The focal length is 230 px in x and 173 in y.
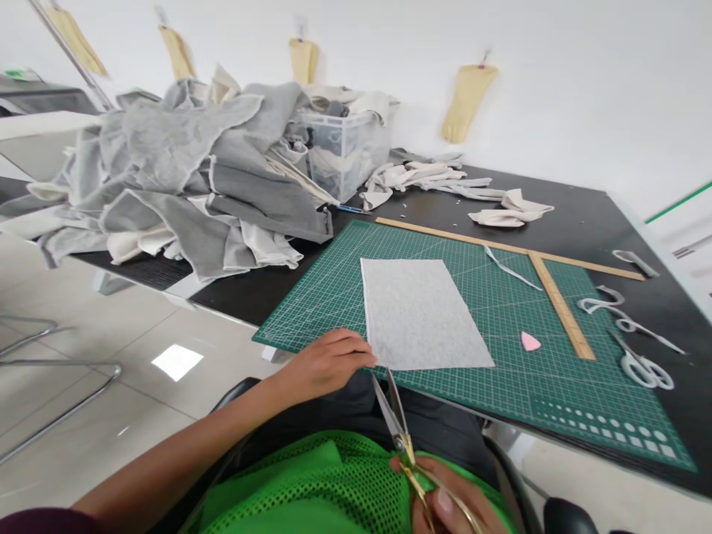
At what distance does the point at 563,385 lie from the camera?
0.336 metres

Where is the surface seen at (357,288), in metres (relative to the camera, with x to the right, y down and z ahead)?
(0.004, 0.056, 0.451)

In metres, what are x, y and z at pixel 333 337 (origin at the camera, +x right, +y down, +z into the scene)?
(-0.031, 0.129, 0.319)

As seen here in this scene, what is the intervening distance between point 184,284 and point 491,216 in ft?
2.612

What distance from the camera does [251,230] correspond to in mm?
457

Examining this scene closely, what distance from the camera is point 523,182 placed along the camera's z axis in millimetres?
956

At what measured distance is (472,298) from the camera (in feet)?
1.467

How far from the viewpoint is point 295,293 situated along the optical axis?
43.7 centimetres

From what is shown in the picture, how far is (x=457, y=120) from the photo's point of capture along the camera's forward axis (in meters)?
0.917

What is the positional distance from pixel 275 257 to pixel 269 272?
0.088 m

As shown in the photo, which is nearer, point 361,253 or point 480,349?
point 480,349

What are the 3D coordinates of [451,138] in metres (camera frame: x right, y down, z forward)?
(0.420, -0.752, 0.980)

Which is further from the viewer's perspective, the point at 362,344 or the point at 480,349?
the point at 480,349

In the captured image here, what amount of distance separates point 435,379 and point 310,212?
48.5cm

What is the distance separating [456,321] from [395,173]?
0.650 m

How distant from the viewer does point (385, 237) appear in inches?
22.84

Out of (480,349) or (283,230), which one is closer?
(480,349)

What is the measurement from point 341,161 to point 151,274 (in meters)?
0.538

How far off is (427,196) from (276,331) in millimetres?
733

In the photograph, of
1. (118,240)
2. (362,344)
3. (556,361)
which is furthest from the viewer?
(118,240)

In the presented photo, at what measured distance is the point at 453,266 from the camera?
519 mm

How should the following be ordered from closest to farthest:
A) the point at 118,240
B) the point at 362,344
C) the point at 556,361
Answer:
the point at 362,344 < the point at 556,361 < the point at 118,240

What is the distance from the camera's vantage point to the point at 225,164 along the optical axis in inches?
16.48
